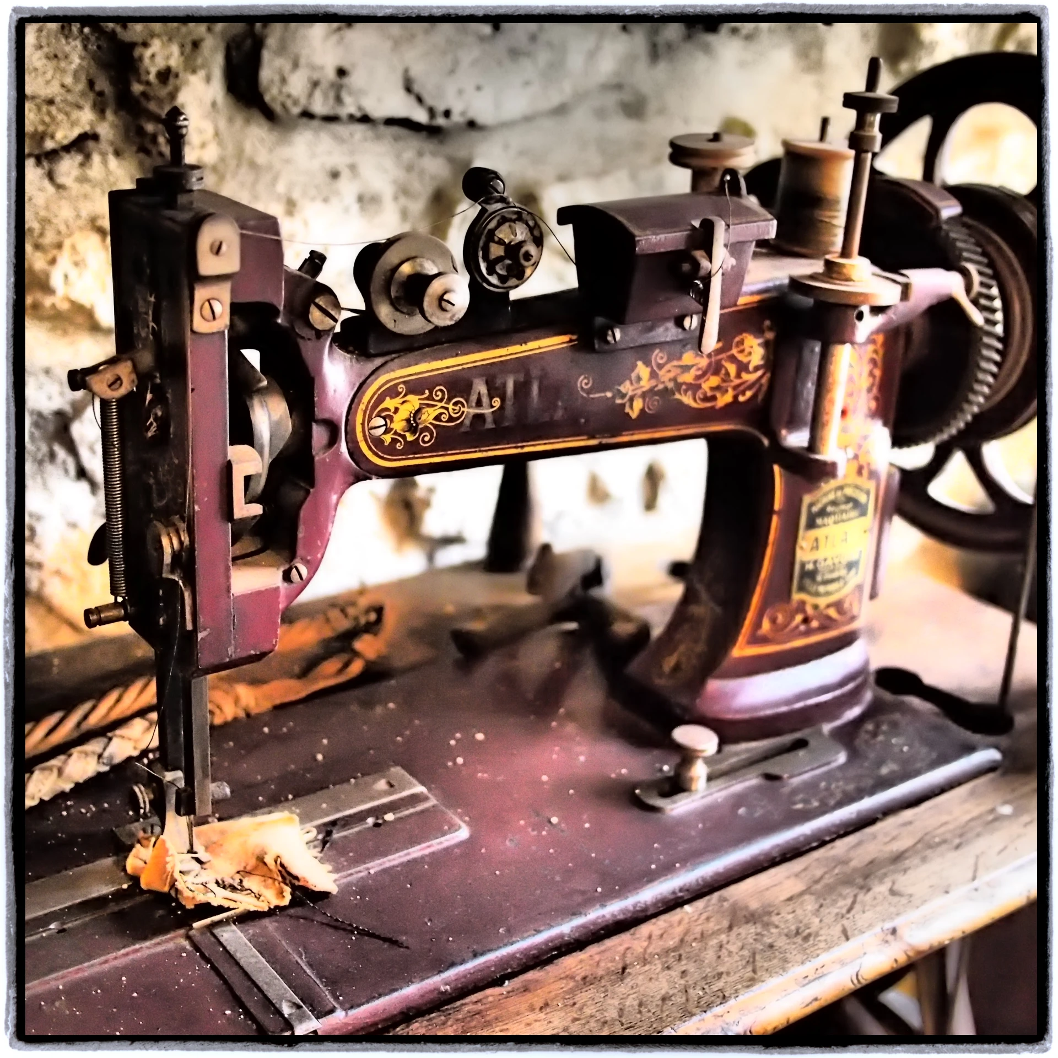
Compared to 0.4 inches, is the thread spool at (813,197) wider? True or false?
true
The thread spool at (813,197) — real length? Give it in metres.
0.040 metres
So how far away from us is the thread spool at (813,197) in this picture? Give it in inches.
29.2 inches
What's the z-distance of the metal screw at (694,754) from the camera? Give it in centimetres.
74.5 centimetres
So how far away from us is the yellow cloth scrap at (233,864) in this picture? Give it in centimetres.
68.8 centimetres
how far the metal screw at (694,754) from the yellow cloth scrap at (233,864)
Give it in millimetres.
168 millimetres
